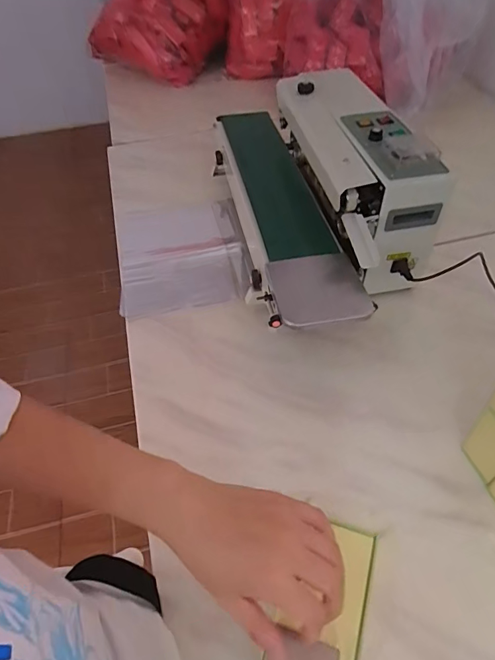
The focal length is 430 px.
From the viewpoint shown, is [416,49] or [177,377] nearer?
[177,377]

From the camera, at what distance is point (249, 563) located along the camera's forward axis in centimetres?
27.6

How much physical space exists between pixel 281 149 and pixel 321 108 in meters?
0.178

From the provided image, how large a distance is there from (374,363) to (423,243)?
24.9 centimetres

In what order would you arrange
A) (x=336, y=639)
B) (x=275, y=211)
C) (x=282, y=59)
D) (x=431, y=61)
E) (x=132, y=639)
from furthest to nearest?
(x=282, y=59)
(x=431, y=61)
(x=275, y=211)
(x=132, y=639)
(x=336, y=639)

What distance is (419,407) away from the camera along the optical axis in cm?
75.2

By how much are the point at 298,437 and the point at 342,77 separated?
0.776 meters

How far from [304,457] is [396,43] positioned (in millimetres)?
1324

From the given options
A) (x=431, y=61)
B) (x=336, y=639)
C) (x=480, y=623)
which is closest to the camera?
(x=336, y=639)

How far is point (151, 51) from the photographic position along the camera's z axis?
4.656 ft

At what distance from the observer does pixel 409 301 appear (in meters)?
0.863

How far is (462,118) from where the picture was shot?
134.5 centimetres

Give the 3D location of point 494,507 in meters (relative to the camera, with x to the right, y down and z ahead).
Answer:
(0.362, 0.261, 0.629)

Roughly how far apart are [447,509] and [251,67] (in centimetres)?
170.8

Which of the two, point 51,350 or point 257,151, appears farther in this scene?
point 51,350

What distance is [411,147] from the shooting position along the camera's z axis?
2.411ft

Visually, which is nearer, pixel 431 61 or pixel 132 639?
pixel 132 639

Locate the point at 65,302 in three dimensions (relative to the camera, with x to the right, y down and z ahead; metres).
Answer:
(-0.762, -0.115, 1.799)

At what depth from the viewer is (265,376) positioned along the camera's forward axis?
79.4 centimetres

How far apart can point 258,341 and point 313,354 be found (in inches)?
4.34

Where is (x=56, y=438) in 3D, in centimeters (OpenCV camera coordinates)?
(-14.6, 8.3, 32.7)

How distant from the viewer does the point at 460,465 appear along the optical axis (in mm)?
683

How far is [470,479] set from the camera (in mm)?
666
